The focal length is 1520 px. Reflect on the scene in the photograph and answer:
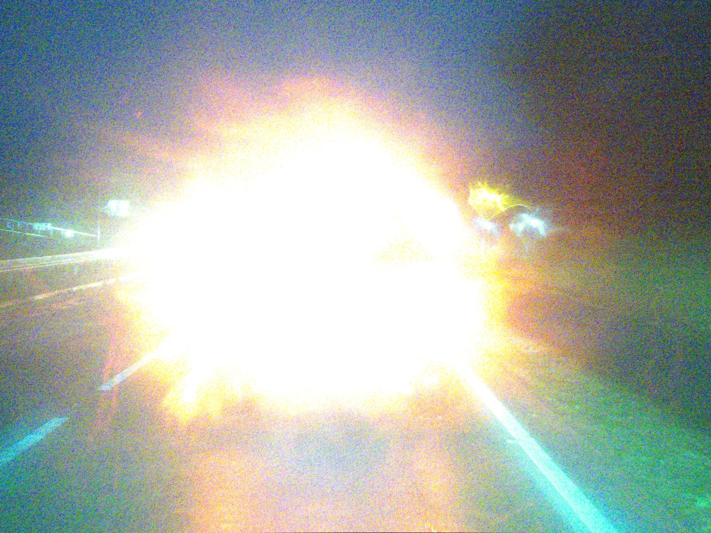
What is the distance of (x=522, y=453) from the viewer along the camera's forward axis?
10.7 meters

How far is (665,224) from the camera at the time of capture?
4088 cm

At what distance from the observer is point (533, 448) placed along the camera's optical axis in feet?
35.7

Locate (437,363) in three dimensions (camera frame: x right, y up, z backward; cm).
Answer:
(60, -71, -1109)

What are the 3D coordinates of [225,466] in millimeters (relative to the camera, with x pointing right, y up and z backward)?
(-873, -1336, -10280)

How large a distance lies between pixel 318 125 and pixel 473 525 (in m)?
3.97

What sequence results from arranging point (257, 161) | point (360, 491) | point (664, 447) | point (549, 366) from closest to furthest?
1. point (360, 491)
2. point (664, 447)
3. point (257, 161)
4. point (549, 366)

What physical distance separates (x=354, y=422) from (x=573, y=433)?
1.61 meters

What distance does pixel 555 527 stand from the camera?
8.04m

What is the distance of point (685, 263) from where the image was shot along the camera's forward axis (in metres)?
35.4

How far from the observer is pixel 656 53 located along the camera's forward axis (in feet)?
132

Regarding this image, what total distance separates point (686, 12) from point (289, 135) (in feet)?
101

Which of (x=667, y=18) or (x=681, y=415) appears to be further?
(x=667, y=18)

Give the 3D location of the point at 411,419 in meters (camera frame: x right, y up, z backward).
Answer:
(0.41, -1.11, -11.11)

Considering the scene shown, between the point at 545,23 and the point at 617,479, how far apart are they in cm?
4579

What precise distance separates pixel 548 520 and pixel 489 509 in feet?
1.31

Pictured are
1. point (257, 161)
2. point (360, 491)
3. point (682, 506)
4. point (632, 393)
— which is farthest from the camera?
point (632, 393)

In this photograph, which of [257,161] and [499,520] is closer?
[499,520]

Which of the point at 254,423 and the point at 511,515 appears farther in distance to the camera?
the point at 254,423

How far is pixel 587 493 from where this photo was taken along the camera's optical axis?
29.2ft

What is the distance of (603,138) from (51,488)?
43185 mm

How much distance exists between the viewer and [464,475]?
959 cm

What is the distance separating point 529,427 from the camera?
11949 millimetres
